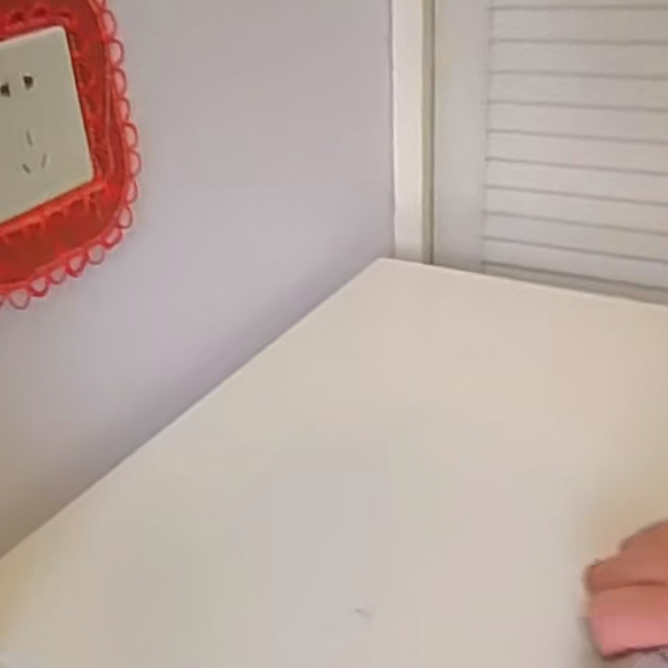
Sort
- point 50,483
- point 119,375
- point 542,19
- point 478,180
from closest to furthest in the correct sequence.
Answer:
point 50,483 < point 119,375 < point 542,19 < point 478,180

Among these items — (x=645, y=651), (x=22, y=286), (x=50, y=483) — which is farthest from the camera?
(x=50, y=483)

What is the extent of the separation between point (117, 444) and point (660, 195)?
1.643 ft

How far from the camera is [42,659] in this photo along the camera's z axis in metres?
0.48

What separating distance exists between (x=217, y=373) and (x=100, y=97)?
0.28 metres

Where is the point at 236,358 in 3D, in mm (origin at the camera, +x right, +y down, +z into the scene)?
(-85, 22, 781)

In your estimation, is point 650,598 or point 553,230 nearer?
point 650,598

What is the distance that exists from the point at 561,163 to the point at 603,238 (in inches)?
3.04

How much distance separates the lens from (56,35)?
500 millimetres

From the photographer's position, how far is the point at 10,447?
0.58 metres

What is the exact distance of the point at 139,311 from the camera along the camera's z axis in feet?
2.29

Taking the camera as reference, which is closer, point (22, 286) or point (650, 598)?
point (650, 598)

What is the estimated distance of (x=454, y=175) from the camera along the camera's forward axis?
88.6 cm

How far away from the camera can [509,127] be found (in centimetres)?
84.5

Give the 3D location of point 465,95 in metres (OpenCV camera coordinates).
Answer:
(0.116, -0.211, 0.851)

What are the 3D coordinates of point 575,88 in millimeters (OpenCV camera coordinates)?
(200, -203, 803)

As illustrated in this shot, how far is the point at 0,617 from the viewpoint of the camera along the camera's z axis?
488 mm

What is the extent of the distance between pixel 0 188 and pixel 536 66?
1.656 ft

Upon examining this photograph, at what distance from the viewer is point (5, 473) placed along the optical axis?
1.882 ft

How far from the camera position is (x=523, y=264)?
0.90 metres

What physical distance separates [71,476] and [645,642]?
15.58 inches

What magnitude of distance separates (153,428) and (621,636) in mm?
413
